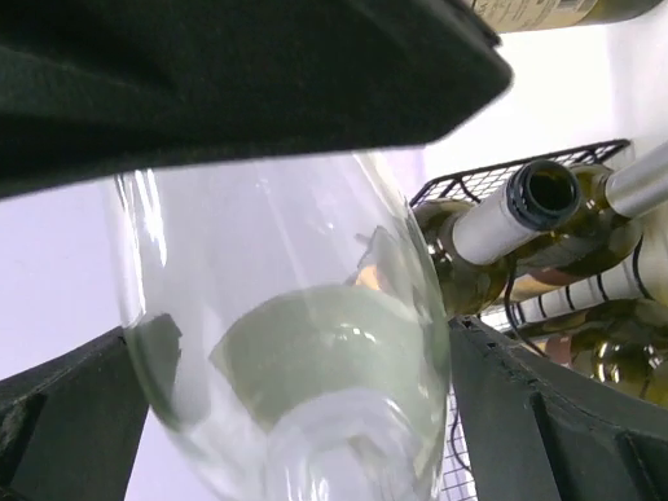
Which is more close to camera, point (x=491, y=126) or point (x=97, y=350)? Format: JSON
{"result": "point (x=97, y=350)"}

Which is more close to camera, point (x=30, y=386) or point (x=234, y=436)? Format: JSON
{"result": "point (x=30, y=386)"}

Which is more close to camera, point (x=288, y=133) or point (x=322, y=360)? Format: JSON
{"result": "point (x=288, y=133)"}

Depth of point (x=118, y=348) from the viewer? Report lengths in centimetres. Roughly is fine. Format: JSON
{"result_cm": 12}

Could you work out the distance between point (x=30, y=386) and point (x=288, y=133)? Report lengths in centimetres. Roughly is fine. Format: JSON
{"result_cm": 7}

